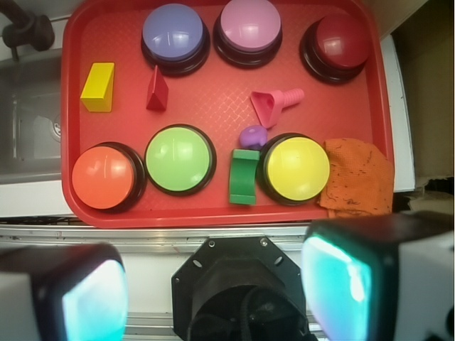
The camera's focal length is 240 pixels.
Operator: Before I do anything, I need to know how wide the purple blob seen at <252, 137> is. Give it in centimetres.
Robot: 3.2 cm
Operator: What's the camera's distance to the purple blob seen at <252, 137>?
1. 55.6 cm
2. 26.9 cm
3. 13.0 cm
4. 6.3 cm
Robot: 2
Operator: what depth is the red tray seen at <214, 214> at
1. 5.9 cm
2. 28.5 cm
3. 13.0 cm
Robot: 2
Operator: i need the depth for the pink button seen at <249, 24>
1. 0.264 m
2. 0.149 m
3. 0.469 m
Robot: 1
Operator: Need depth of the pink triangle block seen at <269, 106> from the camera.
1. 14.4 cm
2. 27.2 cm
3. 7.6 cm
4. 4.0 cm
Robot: 2
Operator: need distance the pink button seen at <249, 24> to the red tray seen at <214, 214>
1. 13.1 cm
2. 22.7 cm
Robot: 2
